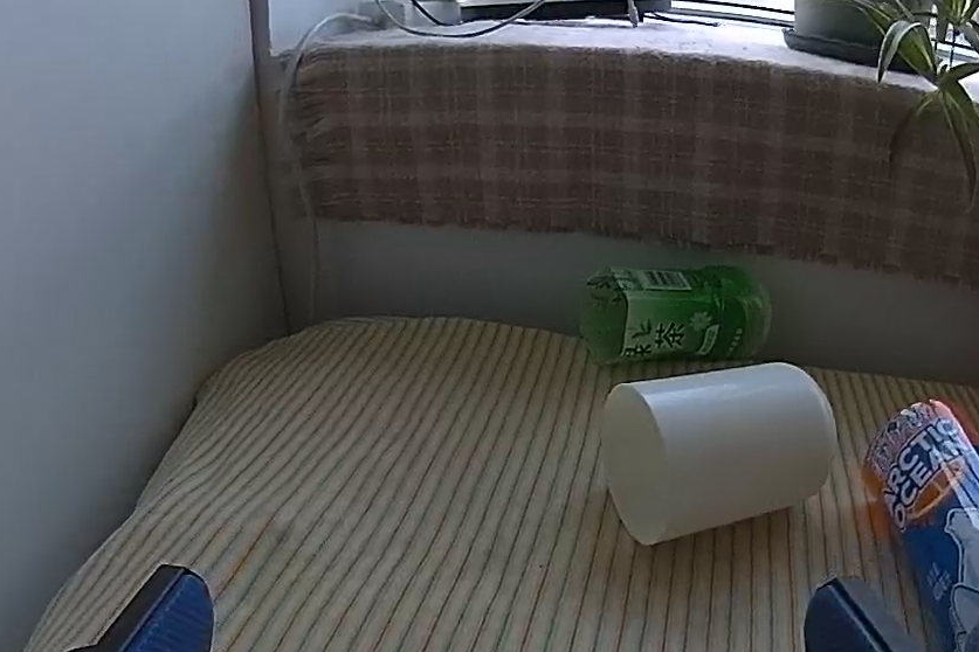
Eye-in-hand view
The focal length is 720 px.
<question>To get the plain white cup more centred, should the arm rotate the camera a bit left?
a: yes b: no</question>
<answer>b</answer>
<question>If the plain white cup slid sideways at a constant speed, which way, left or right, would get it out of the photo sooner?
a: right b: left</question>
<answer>a</answer>
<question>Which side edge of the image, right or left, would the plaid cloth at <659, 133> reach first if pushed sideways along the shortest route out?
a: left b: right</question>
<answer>b</answer>
